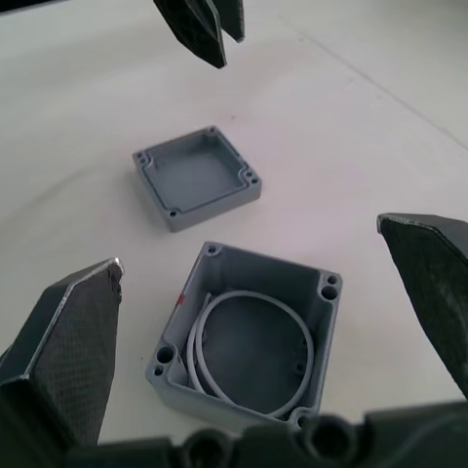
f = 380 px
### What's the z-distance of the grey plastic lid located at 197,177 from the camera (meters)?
0.278 m

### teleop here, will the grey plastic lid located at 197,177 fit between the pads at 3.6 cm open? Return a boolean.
false

